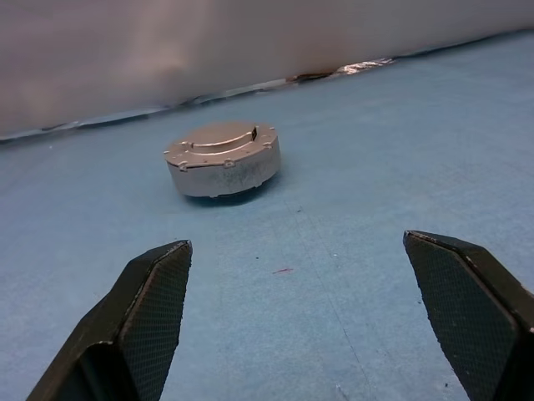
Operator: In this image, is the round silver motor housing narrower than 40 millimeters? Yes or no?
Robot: No.
